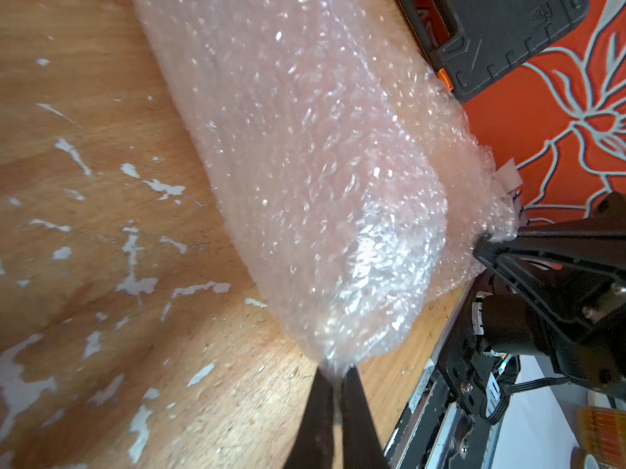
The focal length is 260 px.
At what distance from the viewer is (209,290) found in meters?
0.169

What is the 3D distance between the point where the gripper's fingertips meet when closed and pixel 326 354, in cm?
0.9

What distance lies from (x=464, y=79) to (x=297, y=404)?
0.451 meters

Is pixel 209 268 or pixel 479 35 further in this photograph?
pixel 479 35

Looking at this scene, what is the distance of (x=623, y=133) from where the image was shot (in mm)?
342

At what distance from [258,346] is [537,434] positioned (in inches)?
16.12

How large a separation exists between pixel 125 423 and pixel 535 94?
1.987 ft

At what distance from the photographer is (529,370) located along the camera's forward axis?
1.175ft

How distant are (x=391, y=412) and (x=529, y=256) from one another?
159mm

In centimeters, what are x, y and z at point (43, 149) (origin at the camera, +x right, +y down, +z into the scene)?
(-13.4, -4.0, 14.6)

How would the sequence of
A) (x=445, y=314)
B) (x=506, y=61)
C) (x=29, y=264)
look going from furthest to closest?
(x=506, y=61)
(x=445, y=314)
(x=29, y=264)

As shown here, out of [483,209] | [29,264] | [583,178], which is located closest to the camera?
[29,264]

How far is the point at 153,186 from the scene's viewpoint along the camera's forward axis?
0.167 meters

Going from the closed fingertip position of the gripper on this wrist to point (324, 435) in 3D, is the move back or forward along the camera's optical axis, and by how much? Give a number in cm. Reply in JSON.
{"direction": "back", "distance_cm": 3.1}

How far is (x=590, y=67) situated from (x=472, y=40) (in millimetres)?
178

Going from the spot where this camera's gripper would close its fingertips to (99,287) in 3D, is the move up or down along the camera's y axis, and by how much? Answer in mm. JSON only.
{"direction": "up", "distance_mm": 23}

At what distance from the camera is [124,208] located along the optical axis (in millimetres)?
157

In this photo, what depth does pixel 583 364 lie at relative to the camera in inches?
6.10

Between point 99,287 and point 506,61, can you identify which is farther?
point 506,61

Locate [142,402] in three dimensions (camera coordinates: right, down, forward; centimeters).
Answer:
(-8.4, 7.8, 14.3)

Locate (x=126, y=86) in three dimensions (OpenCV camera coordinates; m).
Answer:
(-0.113, -0.085, 0.171)

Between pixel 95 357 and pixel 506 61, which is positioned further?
pixel 506 61

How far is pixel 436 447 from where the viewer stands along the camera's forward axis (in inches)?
9.25

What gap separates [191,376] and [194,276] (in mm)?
52

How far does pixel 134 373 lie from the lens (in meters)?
0.144

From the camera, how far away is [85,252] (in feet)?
0.475

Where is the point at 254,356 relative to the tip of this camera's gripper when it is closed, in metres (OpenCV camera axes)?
(-0.046, 0.024, 0.077)
